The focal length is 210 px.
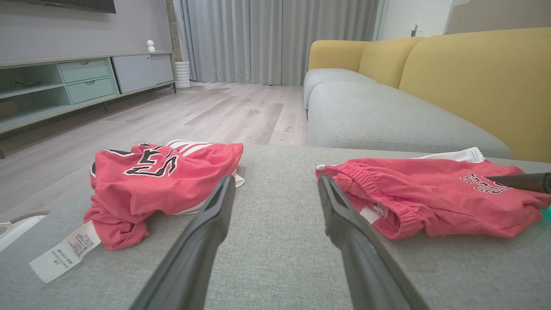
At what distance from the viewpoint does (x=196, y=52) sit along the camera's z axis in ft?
11.410

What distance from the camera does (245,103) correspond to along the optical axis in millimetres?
2320

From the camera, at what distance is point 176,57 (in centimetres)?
292.8

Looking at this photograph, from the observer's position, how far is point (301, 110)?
2115mm

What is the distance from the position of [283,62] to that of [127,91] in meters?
2.325

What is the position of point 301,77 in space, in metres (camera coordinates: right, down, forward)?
(0.438, -1.440, 3.466)

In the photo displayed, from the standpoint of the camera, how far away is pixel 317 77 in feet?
5.953

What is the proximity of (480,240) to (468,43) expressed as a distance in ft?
3.587

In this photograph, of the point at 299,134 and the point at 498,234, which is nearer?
the point at 498,234

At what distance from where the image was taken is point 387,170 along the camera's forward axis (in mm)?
243

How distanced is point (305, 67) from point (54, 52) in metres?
2.999

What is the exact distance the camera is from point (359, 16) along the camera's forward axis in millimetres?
3015

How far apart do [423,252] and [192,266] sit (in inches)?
9.13

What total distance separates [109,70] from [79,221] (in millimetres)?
2102

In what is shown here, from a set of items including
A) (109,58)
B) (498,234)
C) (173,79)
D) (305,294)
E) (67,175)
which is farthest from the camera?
(173,79)

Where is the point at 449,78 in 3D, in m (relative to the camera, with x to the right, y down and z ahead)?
(0.813, -0.402, 0.953)

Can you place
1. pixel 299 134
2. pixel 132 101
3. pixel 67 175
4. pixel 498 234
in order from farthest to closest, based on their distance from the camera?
pixel 132 101 > pixel 299 134 > pixel 67 175 > pixel 498 234

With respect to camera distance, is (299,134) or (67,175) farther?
(299,134)

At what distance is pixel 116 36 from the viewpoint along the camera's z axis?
2.154 meters

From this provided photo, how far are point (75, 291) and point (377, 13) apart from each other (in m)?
3.978

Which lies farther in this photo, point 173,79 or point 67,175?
point 173,79

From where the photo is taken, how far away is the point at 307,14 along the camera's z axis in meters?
3.079

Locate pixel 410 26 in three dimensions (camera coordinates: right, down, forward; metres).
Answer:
(1.302, -1.324, 1.958)
